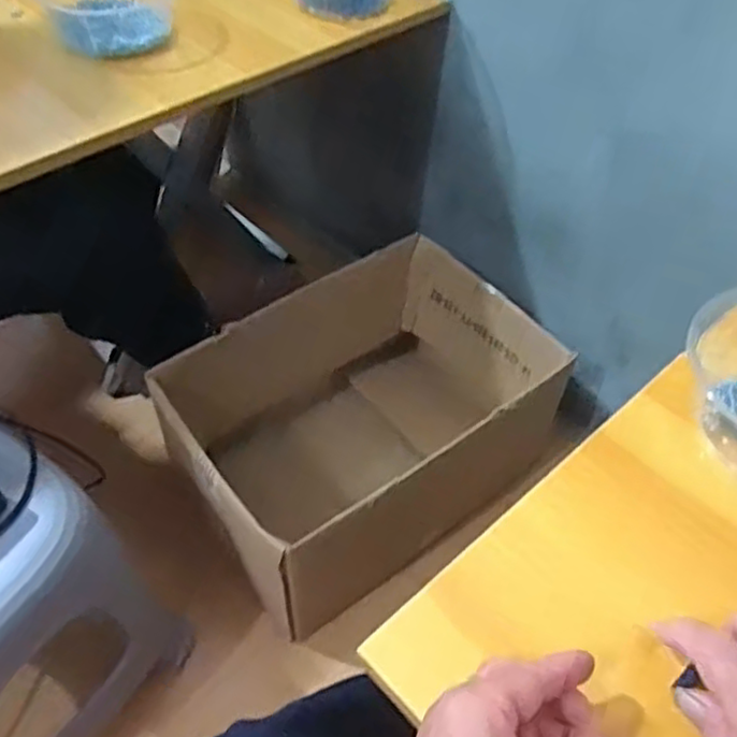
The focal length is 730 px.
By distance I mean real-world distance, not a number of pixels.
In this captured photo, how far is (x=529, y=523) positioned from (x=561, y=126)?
22.11 inches

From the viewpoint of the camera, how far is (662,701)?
33.7 cm

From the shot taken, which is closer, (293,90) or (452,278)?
(452,278)

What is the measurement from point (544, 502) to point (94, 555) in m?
0.406

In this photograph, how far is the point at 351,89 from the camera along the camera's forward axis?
1.201 meters

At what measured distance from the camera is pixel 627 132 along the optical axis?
763 millimetres

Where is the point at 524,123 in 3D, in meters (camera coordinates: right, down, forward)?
(0.180, -0.282, 0.843)

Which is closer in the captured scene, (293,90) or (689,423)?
(689,423)

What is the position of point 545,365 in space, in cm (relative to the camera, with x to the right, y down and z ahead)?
(21.6, -0.3, 89.5)

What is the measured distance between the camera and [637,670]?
1.141ft

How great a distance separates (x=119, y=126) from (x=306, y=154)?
26.99 inches

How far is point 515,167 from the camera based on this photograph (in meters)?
0.883

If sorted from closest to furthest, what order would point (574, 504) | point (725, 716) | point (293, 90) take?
point (725, 716), point (574, 504), point (293, 90)

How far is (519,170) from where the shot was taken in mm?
880

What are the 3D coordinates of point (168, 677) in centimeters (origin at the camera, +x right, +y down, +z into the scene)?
(-21.3, 32.9, 78.1)

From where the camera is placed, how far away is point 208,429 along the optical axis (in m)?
0.887

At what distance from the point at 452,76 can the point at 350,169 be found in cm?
42.1

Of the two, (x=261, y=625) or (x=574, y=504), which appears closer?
(x=574, y=504)

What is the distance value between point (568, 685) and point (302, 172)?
113.2 cm

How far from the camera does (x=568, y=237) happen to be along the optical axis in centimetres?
86.5

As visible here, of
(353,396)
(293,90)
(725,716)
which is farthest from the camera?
(293,90)

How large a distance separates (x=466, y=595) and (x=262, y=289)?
77.7 cm

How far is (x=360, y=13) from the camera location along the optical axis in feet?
2.648
